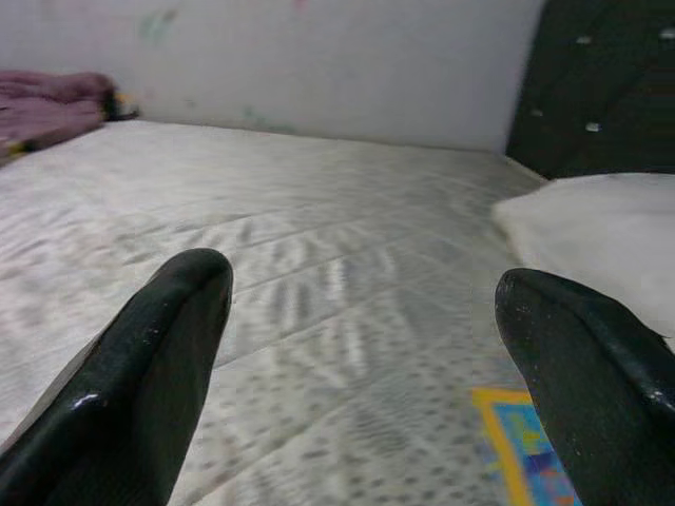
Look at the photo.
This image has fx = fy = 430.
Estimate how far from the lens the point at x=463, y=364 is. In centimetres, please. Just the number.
42.6

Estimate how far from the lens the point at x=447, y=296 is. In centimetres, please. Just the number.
54.5

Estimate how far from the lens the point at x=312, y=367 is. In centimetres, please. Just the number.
39.9

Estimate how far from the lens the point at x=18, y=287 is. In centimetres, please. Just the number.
47.1

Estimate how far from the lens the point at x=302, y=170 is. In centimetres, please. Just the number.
101.6

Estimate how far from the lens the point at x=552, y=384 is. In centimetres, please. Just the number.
8.1

